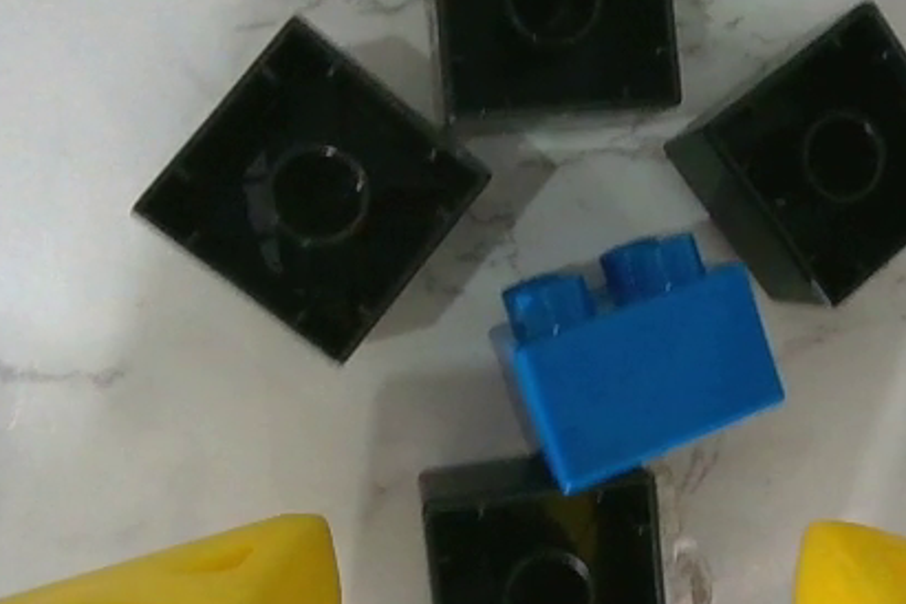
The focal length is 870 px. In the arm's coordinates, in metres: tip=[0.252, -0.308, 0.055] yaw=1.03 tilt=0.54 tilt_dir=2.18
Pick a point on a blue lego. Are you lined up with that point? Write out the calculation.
Blue lego: at (633, 369)
Spot straight below the gripper: (531, 511)
Error right in the image ≈ 0.011 m
Error up in the image ≈ 0.021 m
Image right, in the arm's axes = (cos(yaw), sin(yaw)) = (cos(1.03), sin(1.03)) = (0.515, 0.857)
Image up, in the arm's axes = (-sin(yaw), cos(yaw)) = (-0.857, 0.515)
Move = error right × image right + error up × image up = 0.011 × (0.515, 0.857) + 0.021 × (-0.857, 0.515) = (-0.012, 0.020) m
New position = tip + move = (0.252, -0.308) + (-0.012, 0.020) = (0.240, -0.288) m
Length of the move = √((-0.012)² + 0.020²) = 0.023 m
Lined up (within 0.02 m)? 0.023 ≥ 0.02, so no
